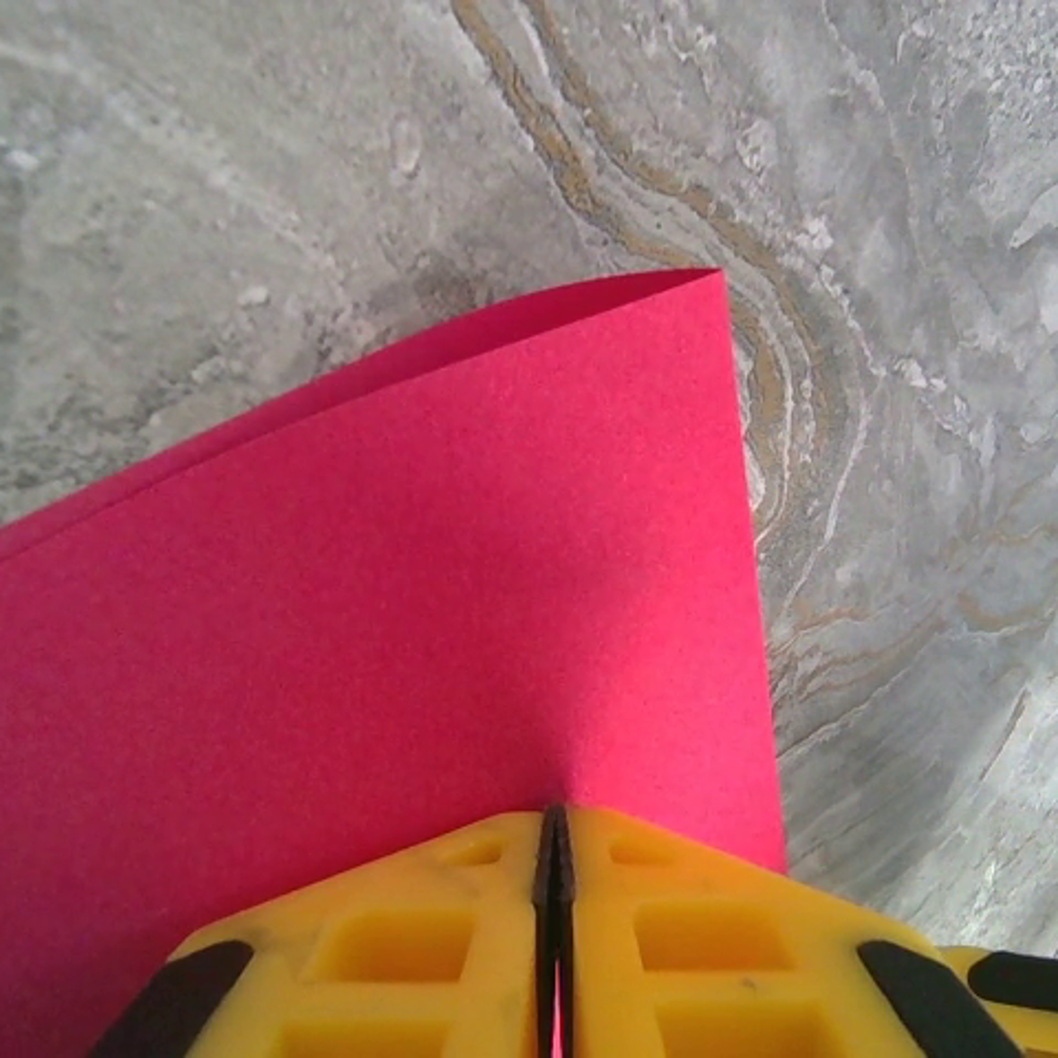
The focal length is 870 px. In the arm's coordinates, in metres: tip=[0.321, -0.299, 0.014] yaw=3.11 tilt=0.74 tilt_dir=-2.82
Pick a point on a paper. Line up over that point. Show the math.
Paper: pixel (437, 594)
Spot straight below the gripper: (537, 846)
Error right in the image ≈ -0.014 m
Error up in the image ≈ 0.033 m
Image right, in the arm's axes = (cos(yaw), sin(yaw)) = (cos(3.11), sin(3.11)) = (-1.000, 0.032)
Image up, in the arm's axes = (-sin(yaw), cos(yaw)) = (-0.032, -1.000)
Move = error right × image right + error up × image up = -0.014 × (-1.000, 0.032) + 0.033 × (-0.032, -1.000) = (0.013, -0.033) m
Target = tip + move = (0.321, -0.299) + (0.013, -0.033) = (0.334, -0.332) m
Distance to move = √(0.013² + (-0.033)²) = 0.035 m
Lined up before the move (within 0.02 m)? 0.035 ≥ 0.02, so no
